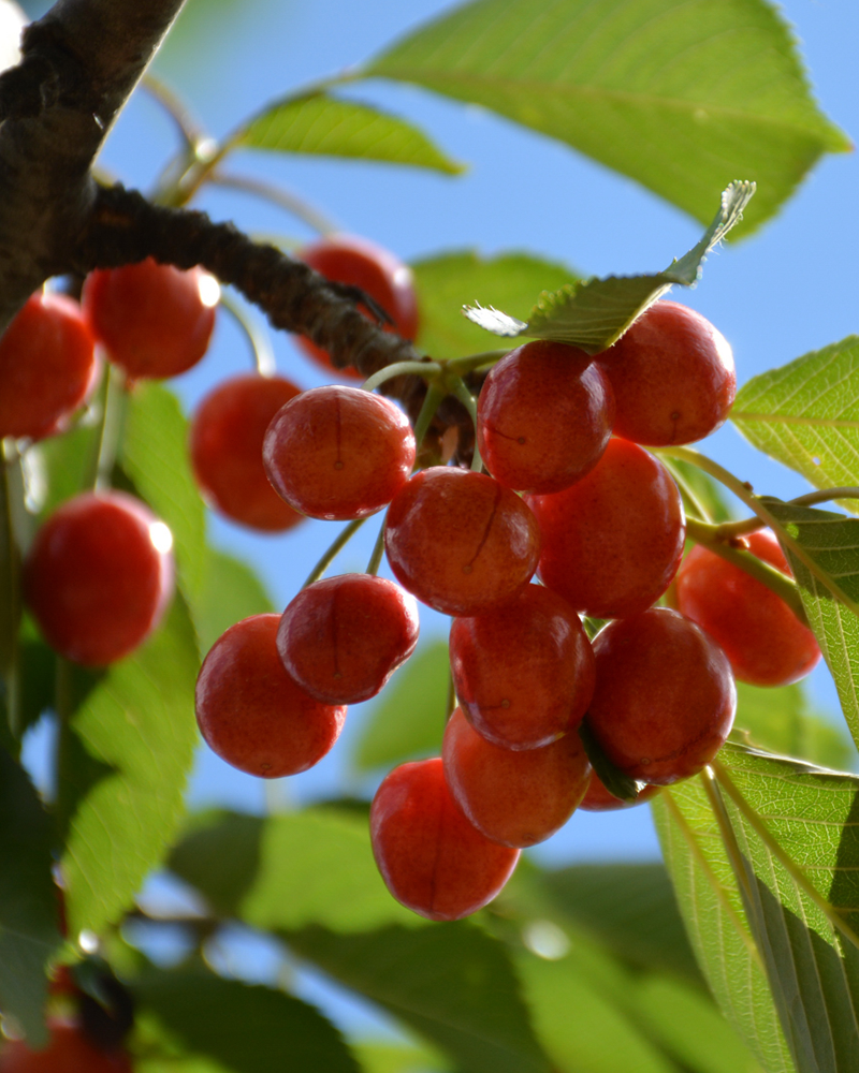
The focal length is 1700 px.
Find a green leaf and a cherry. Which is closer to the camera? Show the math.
Green leaf: at (126, 768), depth ≈ 28.0 cm
Cherry: at (613, 533), depth ≈ 18.3 cm
Depths: 18.3 < 28.0
Answer: cherry
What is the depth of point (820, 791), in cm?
20.1
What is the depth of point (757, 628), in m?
0.21
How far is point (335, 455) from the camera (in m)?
0.18
